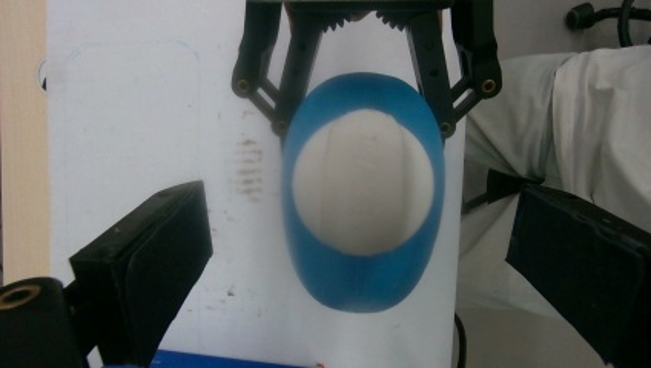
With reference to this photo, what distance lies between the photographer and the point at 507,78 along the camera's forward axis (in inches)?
18.72

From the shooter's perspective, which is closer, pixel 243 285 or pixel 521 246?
pixel 521 246

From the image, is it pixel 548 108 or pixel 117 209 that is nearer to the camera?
pixel 117 209

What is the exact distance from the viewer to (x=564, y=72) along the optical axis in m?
0.44

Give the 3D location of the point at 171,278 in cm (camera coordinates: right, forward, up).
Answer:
(-3.6, 7.7, -2.2)

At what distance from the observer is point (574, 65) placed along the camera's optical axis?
1.430ft

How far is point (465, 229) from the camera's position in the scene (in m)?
0.52

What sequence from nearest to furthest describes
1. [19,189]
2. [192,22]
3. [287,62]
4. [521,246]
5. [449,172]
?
[521,246] < [287,62] < [449,172] < [192,22] < [19,189]

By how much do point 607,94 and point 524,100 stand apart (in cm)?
9.0

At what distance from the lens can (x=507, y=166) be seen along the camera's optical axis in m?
0.52

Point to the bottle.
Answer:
(366, 190)

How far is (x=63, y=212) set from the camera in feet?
1.37

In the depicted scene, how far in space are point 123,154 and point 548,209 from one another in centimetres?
44.4

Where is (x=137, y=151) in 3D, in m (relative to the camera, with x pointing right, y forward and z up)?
(-0.228, 0.401, 0.040)

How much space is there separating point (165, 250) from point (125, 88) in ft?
1.33

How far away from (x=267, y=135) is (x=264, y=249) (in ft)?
0.43

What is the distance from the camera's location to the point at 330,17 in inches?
4.83

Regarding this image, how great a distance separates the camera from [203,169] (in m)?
0.39
